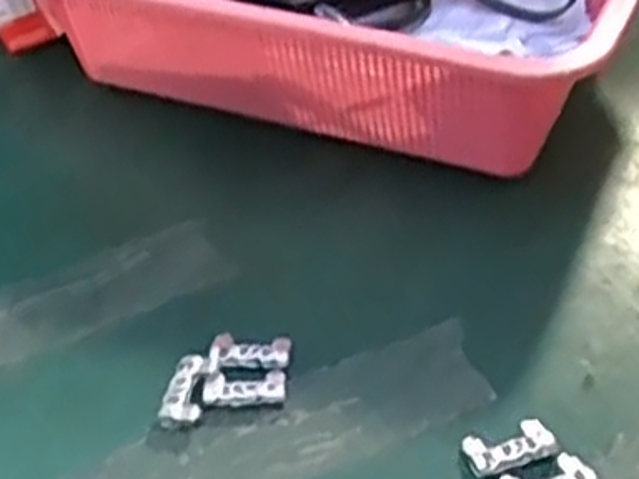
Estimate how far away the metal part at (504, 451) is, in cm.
37.7
